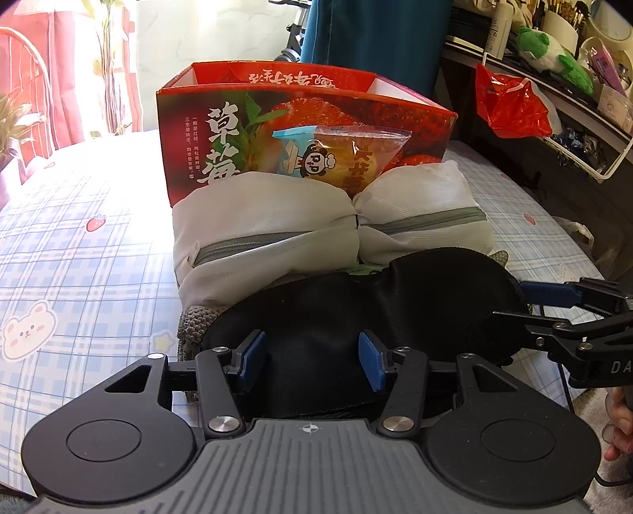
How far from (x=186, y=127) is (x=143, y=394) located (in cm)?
23.5

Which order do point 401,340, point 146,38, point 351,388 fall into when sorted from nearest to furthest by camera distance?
point 351,388
point 401,340
point 146,38

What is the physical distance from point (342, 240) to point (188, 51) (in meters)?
1.984

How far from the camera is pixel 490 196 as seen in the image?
1.399 feet

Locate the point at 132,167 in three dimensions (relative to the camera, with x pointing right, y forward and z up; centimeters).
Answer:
(-25.5, 35.0, 14.3)

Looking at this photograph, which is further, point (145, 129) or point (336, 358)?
point (145, 129)

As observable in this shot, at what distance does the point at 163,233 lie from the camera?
26.0 cm

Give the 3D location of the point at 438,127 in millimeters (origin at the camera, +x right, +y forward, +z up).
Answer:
(137, 275, 152)

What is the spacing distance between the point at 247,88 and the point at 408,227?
17.7 centimetres

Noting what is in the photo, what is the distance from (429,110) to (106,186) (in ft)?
1.311

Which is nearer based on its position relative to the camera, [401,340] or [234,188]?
[401,340]

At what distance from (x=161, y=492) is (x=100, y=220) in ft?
1.040

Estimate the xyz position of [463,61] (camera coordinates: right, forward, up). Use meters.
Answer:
(0.350, 0.490, 0.474)

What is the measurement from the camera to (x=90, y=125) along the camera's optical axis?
0.529m

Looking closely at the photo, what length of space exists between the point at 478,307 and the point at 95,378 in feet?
0.855

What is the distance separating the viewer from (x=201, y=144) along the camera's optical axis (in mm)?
243

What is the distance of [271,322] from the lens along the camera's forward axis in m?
0.162

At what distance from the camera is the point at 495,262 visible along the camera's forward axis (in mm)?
190

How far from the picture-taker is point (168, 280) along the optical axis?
8.76 inches

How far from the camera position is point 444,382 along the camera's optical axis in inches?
3.53

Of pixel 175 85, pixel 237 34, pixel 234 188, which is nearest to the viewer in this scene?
pixel 234 188

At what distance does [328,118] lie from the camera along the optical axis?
25.1 cm

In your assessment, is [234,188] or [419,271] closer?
[419,271]
